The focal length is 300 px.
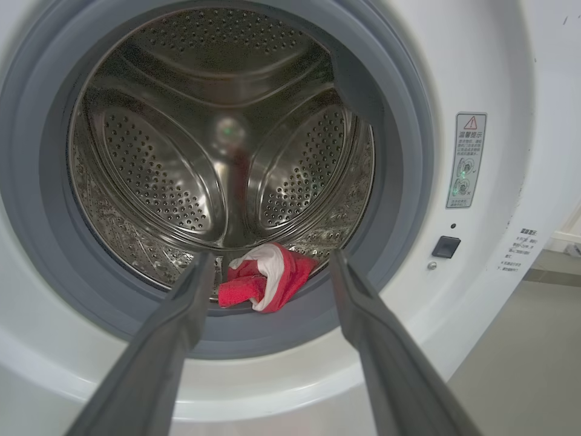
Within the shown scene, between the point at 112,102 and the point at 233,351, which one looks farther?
the point at 112,102

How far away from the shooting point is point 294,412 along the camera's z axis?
33.4 centimetres

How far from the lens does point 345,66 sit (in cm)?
22.9

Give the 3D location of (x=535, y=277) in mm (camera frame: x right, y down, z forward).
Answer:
(1115, 270, 1362)

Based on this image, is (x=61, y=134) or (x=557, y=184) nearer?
(x=61, y=134)

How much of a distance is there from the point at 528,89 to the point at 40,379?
47.7 cm

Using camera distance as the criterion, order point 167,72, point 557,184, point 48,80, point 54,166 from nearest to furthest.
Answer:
point 48,80 → point 54,166 → point 557,184 → point 167,72

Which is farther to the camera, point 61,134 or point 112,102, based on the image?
point 112,102

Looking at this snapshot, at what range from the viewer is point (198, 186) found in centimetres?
58.4

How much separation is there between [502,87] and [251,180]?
0.428 m

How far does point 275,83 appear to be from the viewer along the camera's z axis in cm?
50.9

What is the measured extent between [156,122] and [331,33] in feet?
1.416

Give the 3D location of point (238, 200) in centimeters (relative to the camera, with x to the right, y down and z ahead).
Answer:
(-10.6, -3.4, 60.0)

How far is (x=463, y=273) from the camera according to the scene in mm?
302

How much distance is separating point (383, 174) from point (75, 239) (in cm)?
28.3

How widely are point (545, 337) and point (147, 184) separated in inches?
54.34

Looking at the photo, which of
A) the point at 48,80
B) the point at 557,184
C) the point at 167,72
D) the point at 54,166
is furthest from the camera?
the point at 167,72

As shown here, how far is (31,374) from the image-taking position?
0.244 metres

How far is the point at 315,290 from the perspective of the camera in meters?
0.339

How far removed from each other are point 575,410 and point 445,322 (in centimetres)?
86.2

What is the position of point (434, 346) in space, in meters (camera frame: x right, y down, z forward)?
(0.159, 0.142, 0.326)

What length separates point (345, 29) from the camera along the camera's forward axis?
0.193 meters

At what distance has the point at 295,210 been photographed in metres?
0.632
